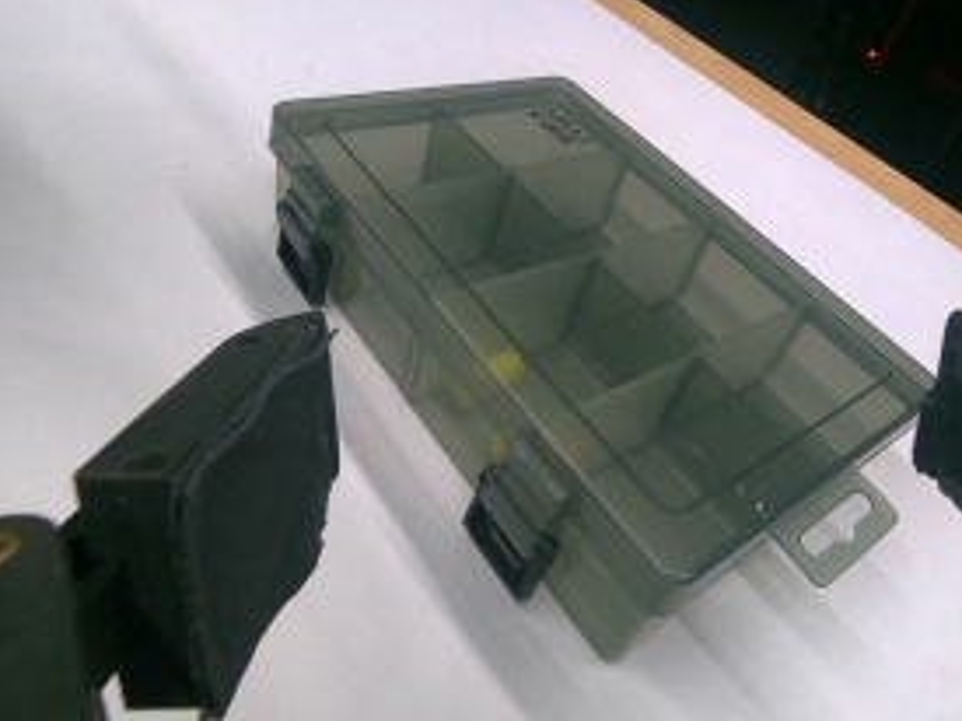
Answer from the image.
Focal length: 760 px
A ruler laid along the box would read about 21.5 centimeters.
